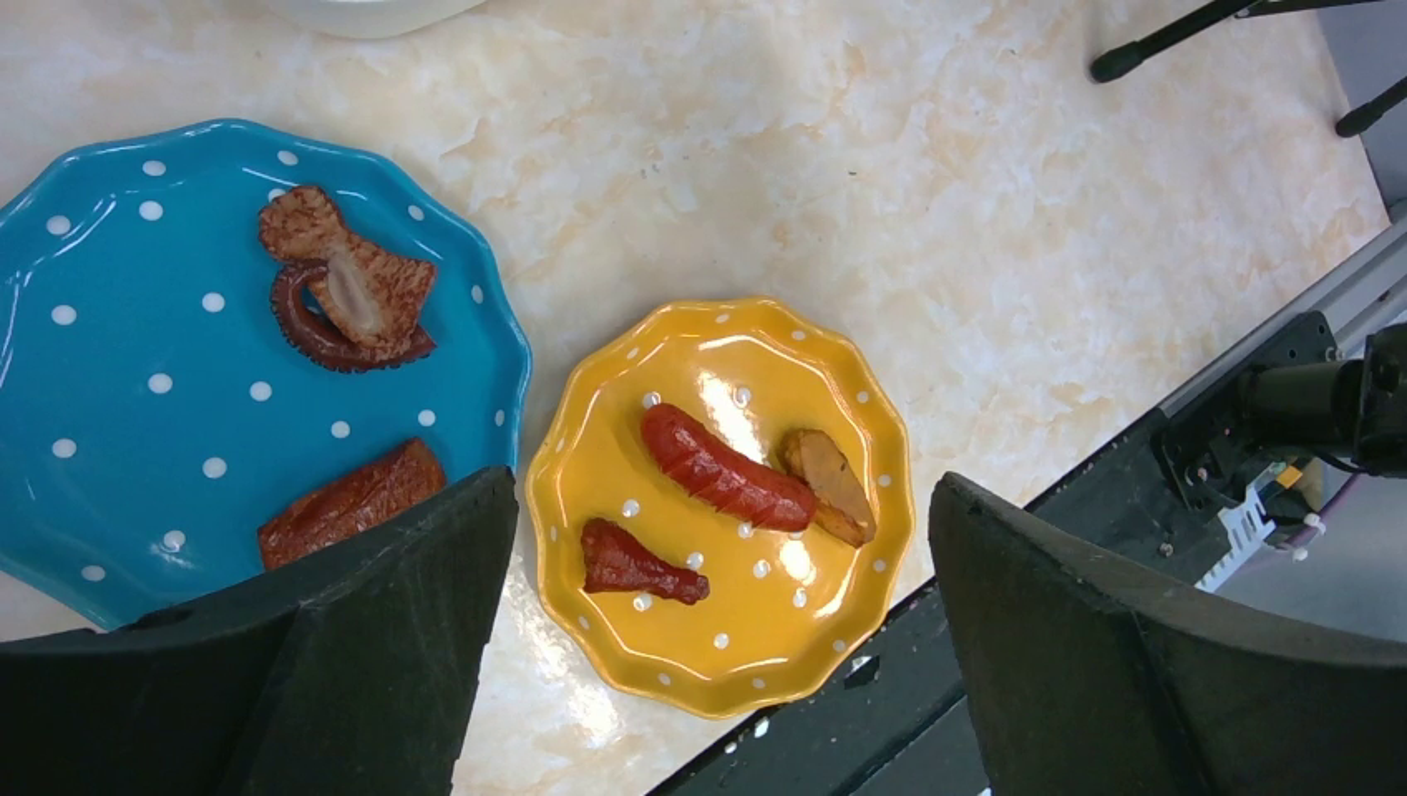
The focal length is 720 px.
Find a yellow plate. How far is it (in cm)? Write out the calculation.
Pixel: (764, 373)
Edge pixels: (655, 696), (784, 309)
Span in the image = sqrt((784 - 655)^2 + (696 - 309)^2) = 408 px
Actual span: about 19.0 cm
Depth = focal length * actual span / span in the image = 720 * 19.0 / 408 = 33.5 cm
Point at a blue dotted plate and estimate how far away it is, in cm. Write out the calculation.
Pixel: (178, 423)
Edge pixels: (149, 138), (282, 508)
Span in the image = sqrt((282 - 149)^2 + (508 - 138)^2) = 393 px
Actual span: about 14.5 cm
Depth = focal length * actual span / span in the image = 720 * 14.5 / 393 = 26.6 cm
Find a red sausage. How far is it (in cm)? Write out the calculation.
Pixel: (754, 493)
Edge pixels: (643, 426), (807, 524)
Span in the image = sqrt((807 - 643)^2 + (524 - 426)^2) = 191 px
Actual span: about 8.9 cm
Depth = focal length * actual span / span in the image = 720 * 8.9 / 191 = 33.5 cm
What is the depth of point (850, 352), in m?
0.362
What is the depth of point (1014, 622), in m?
0.107
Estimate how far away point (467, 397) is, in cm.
30.8
